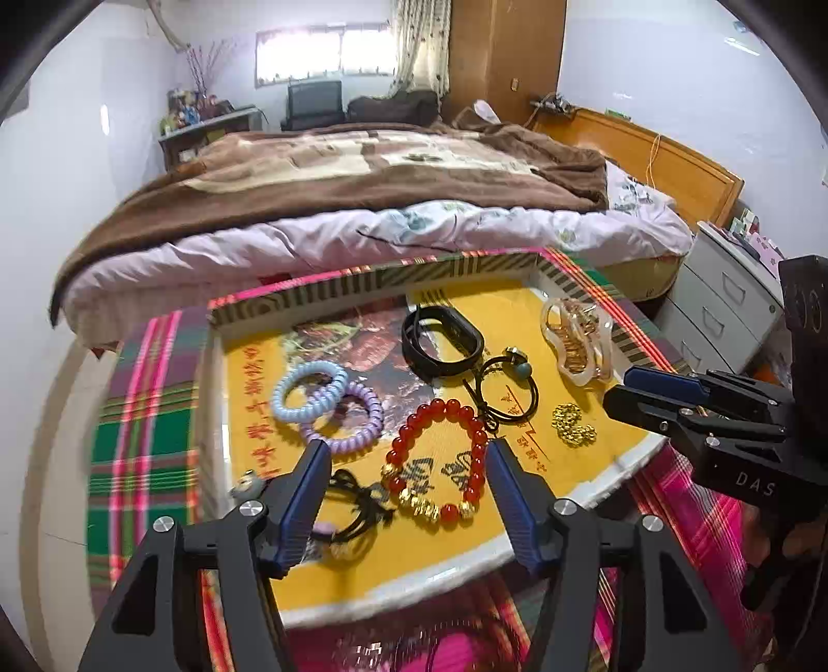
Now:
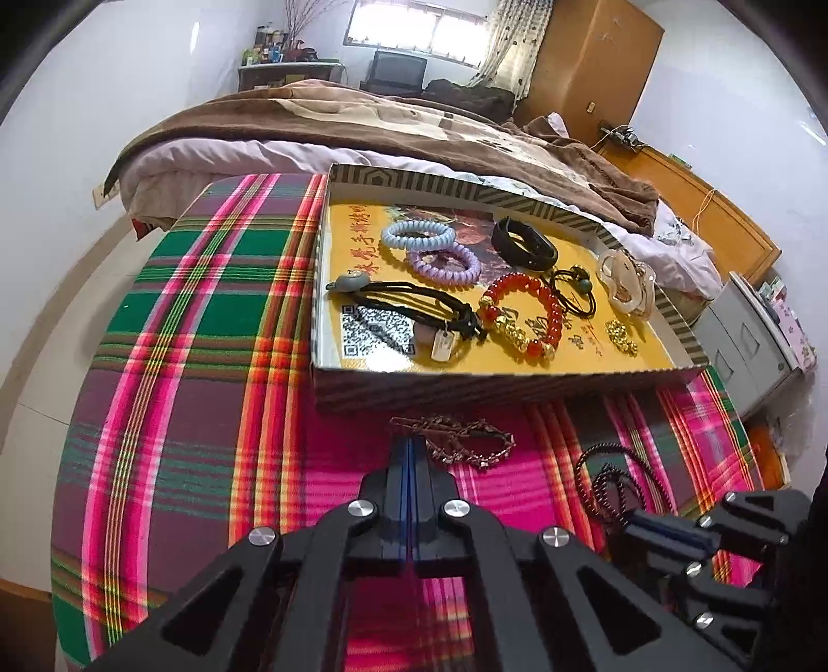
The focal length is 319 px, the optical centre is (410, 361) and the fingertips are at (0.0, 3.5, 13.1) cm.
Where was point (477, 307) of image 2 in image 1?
[379, 479]
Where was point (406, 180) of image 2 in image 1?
[294, 296]
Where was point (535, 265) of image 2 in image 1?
[455, 370]
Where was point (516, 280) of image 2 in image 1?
[429, 412]
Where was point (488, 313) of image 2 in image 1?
[392, 487]
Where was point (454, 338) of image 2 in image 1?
[350, 541]
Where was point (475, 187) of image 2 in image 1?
[374, 275]
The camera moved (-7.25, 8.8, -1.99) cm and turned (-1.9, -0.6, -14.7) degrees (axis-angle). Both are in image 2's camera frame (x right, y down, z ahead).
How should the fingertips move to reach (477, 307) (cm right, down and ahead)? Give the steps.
Match in image 1: (379, 479)
Lens distortion: small
Corrected for the turn = (379, 479) rotated by (1.9, 0.6, 14.7) degrees = (355, 456)
Shift in y = 456 − 307 = 149 px
Pixels from centre = 456 − 361 = 95 px
Depth = (focal length × move down − pixels from centre × move ahead) / shift = (319 × 8.8 − 95 × (-1.99)) / 149 = (2807.2 − (-189.05)) / 149 = 2996.25 / 149 = 20.1 cm
Right of the camera = (x − centre x) × depth / focal length = (477 − 410) × 20.1 / 319 = 4.2 cm
Down from the camera = (y − centre y) × depth / focal length = (307 − 361) × 20.1 / 319 = -3.4 cm
From the fingertips = (right, down, depth) − fingertips = (4.2, -3.4, 20.1) − (0.0, 3.5, 13.1) = (4.2, -6.9, 7.0) cm
Is that point where the fingertips would close? no
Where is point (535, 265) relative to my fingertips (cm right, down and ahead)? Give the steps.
Match in image 1: (455, 370)
Lens distortion: too large to triangulate
Depth ≈ 24.5 cm
Right of the camera ≈ 10.6 cm
Down from the camera ≈ -8.1 cm
From the fingertips = (right, down, depth) − fingertips = (10.6, -8.1, 24.5) − (0.0, 3.5, 13.1) = (10.6, -11.6, 11.4) cm
Is that point where the fingertips would close? no
